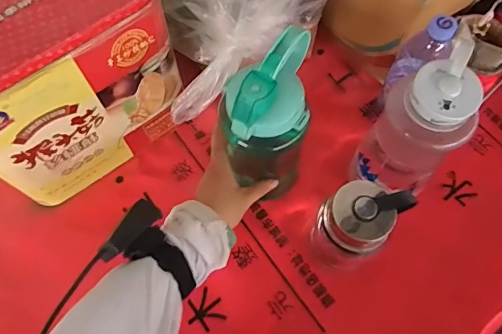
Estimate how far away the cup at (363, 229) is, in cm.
51.2
